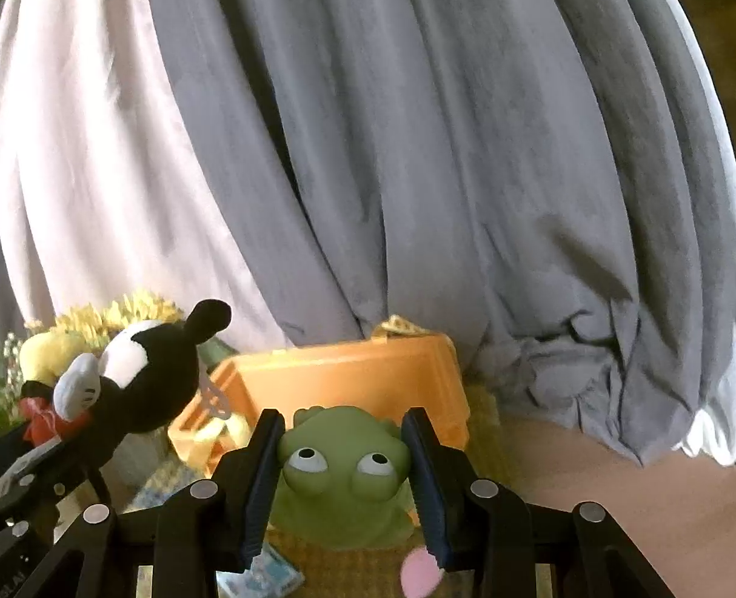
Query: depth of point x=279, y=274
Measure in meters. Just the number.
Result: 0.473
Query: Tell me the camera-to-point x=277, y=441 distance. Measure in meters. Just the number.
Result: 0.099
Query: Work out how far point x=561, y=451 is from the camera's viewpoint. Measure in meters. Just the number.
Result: 0.406
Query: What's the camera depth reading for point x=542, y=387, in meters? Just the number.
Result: 0.461
